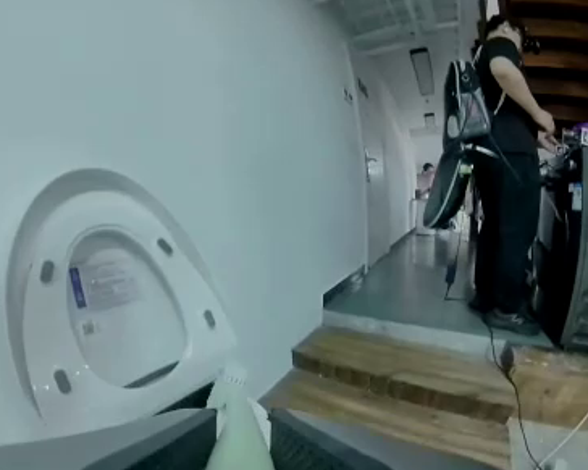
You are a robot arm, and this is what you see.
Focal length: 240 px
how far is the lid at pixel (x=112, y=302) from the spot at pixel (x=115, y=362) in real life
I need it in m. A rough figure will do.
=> 0.12
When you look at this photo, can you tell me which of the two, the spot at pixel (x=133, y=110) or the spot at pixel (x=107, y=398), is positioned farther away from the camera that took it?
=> spot at pixel (x=133, y=110)
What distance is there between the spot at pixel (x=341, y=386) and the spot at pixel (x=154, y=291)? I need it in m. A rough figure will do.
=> 0.91
